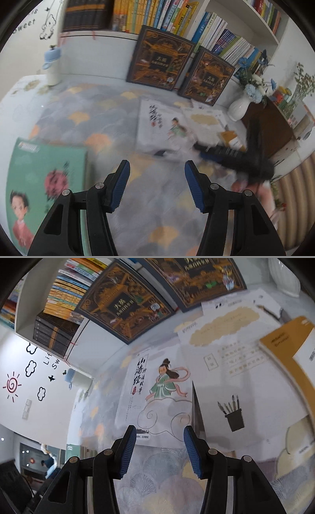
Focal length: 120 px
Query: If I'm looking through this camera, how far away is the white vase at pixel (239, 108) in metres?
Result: 0.499 m
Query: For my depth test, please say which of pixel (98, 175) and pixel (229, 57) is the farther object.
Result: Pixel (229, 57)
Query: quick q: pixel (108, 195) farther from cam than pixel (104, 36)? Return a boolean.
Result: False
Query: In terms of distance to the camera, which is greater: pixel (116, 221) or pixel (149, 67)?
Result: Pixel (149, 67)
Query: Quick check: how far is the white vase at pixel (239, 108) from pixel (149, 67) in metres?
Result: 0.473 m
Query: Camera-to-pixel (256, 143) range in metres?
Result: 0.158 m
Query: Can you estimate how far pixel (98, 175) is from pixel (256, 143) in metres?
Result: 0.291 m
